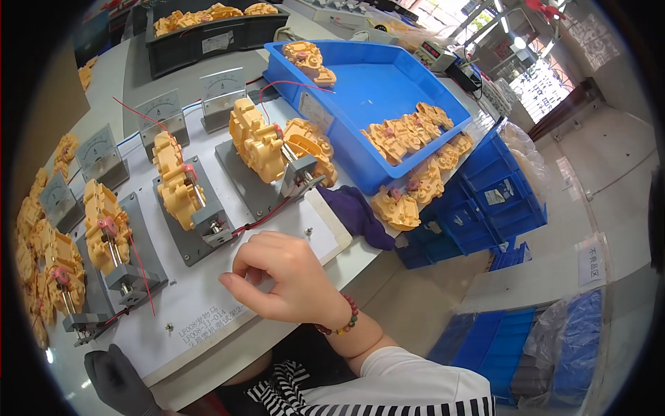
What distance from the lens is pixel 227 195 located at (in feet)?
0.739

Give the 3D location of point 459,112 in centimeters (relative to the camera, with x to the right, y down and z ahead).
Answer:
(44.5, -39.3, 63.0)

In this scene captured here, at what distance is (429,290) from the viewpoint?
1.324m

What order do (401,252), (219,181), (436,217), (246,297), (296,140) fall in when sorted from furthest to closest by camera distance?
(401,252), (436,217), (296,140), (219,181), (246,297)

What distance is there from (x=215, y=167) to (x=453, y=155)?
0.498 metres

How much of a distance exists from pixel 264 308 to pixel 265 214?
0.353ft

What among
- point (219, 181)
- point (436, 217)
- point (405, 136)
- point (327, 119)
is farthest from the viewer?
point (436, 217)

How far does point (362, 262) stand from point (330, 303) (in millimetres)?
153

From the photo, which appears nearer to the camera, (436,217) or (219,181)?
(219,181)

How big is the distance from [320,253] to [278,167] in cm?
11.3

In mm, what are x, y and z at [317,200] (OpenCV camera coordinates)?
(-29, -23, 273)

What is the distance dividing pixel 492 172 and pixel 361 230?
0.643 metres

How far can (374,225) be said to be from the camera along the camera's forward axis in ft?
1.115

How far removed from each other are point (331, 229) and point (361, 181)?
15.0 cm

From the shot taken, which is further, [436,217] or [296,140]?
[436,217]

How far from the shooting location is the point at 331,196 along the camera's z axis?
0.971 feet

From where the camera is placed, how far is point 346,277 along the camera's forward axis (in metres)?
0.327

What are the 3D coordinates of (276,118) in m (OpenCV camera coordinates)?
(-0.132, -0.207, 0.393)

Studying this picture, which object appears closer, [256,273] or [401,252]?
[256,273]

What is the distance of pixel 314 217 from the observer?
0.867 feet

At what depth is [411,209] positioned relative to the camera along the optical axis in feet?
1.296

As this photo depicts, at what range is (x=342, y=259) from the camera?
335 mm

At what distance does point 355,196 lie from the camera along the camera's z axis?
0.342m
